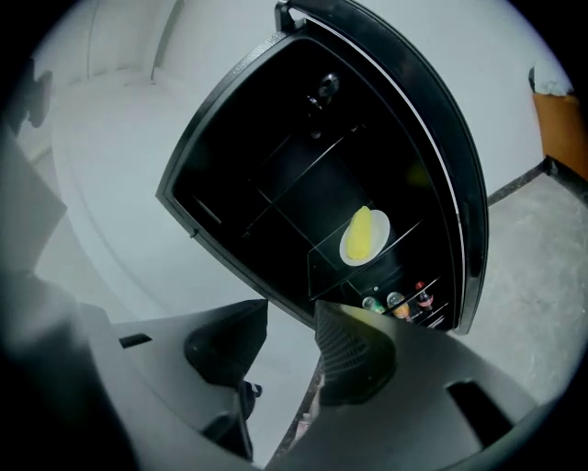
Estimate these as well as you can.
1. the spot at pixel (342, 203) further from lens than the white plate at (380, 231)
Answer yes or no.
Yes.
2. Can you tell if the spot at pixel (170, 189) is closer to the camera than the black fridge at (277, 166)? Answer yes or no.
Yes.
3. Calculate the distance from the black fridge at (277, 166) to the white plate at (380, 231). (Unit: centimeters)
Estimated: 37.2 centimeters.
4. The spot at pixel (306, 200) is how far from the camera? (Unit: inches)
Depth: 18.8 inches.
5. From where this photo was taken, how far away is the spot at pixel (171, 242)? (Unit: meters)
The camera is 0.472 meters from the spot at pixel (171, 242).
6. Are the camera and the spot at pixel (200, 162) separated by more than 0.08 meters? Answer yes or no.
Yes.
